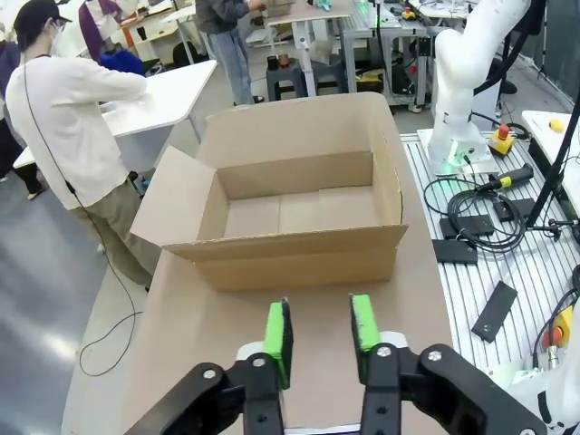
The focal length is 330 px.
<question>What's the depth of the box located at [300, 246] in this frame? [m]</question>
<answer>Somewhere near 0.49 m.</answer>
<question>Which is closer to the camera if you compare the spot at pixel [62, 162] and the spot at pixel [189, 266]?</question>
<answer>The spot at pixel [189, 266] is the nearer one.</answer>
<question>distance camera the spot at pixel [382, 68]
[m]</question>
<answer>Roughly 2.75 m from the viewpoint.</answer>
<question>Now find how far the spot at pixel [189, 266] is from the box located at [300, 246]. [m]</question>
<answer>Close to 0.31 m.</answer>
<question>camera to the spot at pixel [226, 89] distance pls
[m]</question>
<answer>3.22 m.</answer>
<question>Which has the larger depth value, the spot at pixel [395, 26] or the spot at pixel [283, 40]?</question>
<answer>The spot at pixel [283, 40] is deeper.</answer>
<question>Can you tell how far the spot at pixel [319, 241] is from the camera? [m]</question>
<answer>Estimated at 0.48 m.</answer>
